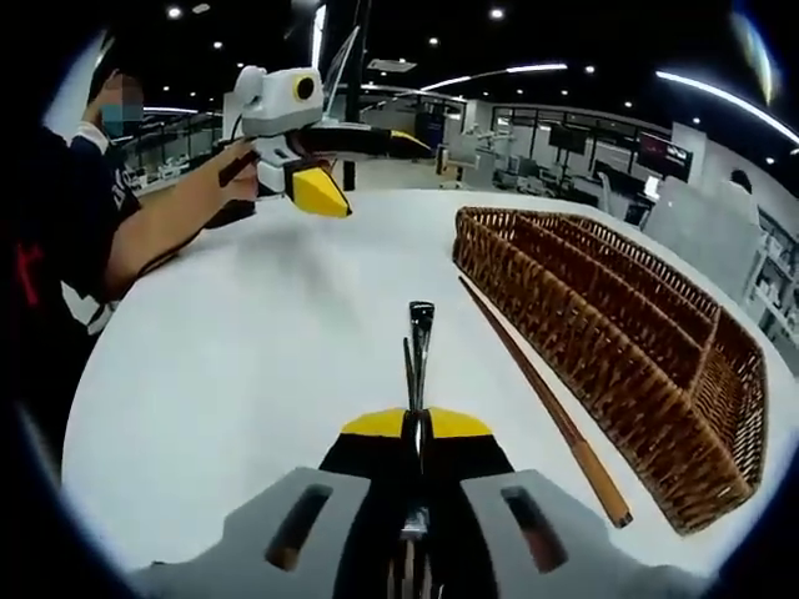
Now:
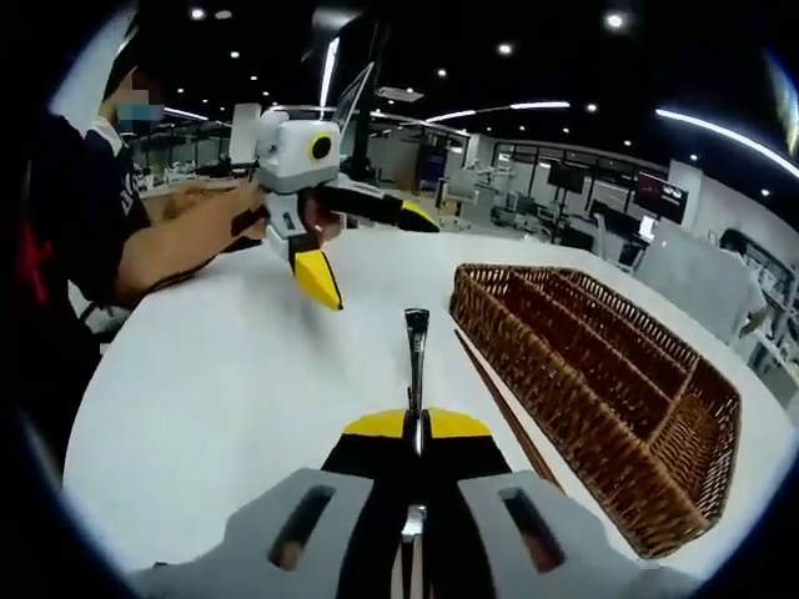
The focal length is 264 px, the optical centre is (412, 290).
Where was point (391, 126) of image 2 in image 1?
[385, 98]
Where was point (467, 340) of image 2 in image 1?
[474, 287]
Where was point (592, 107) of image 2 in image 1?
[590, 69]
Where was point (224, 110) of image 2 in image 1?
[213, 100]
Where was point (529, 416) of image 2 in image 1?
[549, 367]
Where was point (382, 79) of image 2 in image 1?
[372, 50]
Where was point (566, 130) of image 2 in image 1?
[564, 92]
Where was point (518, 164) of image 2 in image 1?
[518, 127]
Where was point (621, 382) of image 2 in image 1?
[646, 329]
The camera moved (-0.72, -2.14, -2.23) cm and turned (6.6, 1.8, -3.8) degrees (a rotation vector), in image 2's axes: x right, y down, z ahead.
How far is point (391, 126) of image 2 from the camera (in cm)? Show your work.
In image 1: (385, 98)
Lens distortion: too large to triangulate
Depth ≈ 494.5 cm
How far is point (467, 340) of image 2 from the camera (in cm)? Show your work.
In image 1: (474, 287)
Lens distortion: small
Without the rotation = (474, 287) rotated by (-6.6, -1.8, 3.8) degrees = (465, 321)
Parallax in y = 321 - 340 = -19 px
Pixels from centre = 321 - 290 = 31 px
Depth = (focal length × move down - pixels from centre × move ahead) / parallax = (264 × (-2.14) - 31 × (-2.23)) / (-19) = (-564.96 - (-69.13)) / (-19) = -495.83 / (-19) = 26.1 cm
